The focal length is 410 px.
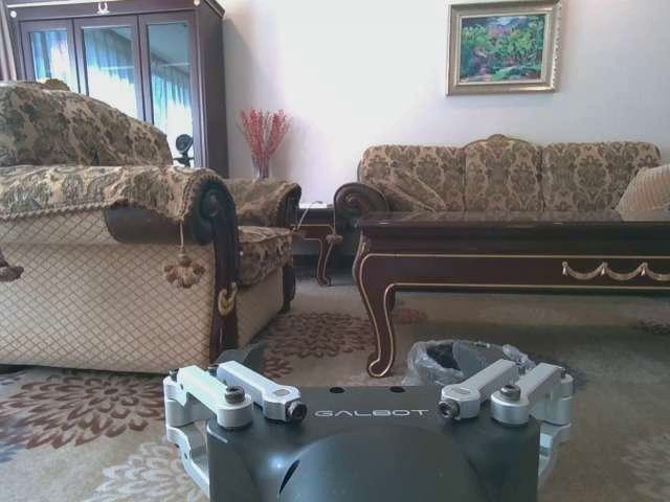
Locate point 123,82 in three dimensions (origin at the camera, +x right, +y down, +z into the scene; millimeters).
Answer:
(-1630, -1335, 3121)

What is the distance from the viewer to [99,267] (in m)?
1.253

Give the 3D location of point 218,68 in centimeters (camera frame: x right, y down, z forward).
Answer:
(-93.2, -148.5, 323.0)

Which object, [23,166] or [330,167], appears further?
[330,167]

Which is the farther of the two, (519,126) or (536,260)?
(519,126)

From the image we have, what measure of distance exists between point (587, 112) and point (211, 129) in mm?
2833

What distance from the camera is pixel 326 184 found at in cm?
339.2

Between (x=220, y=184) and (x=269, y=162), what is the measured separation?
2359 mm

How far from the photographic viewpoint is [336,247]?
8.669 feet

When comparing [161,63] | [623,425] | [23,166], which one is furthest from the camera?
[161,63]

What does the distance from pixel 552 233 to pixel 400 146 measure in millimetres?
1994

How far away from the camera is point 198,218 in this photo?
109.0 cm

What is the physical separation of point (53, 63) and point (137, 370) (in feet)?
10.175

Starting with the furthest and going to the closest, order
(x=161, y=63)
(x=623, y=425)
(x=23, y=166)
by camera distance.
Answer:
(x=161, y=63) > (x=23, y=166) > (x=623, y=425)

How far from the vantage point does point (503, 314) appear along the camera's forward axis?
2.041 m

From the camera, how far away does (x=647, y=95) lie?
298.6cm

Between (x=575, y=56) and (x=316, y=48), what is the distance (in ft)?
6.369

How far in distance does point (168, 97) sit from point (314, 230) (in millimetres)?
1615

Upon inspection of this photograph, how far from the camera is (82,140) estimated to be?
145.3 cm

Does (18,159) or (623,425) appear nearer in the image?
(623,425)

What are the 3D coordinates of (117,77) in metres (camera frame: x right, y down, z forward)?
(-1.670, -1.367, 3.121)

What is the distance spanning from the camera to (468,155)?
2992 mm

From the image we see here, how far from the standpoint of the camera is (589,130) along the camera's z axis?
10.074ft
